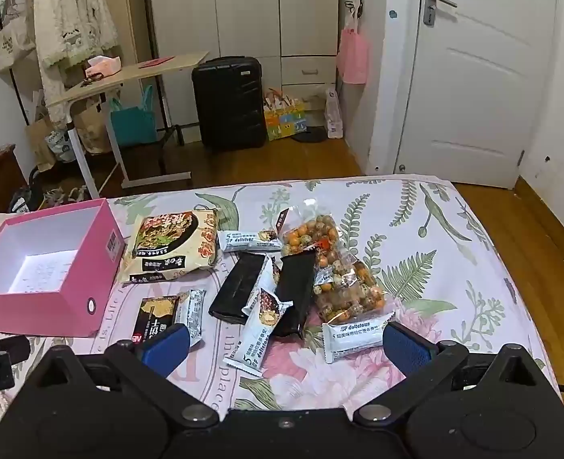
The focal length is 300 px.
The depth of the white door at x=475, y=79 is 107.6 cm.
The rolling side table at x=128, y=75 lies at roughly 87.7 cm from the camera.
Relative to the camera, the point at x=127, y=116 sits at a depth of 136.7 cm.
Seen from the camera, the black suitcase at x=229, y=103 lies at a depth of 152.8 cm.
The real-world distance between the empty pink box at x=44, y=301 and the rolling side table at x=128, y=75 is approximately 89.4 cm.
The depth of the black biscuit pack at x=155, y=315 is 38.6 cm.
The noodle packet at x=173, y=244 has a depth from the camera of 46.7 cm.
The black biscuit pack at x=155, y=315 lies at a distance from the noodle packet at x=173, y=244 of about 12.5 cm.
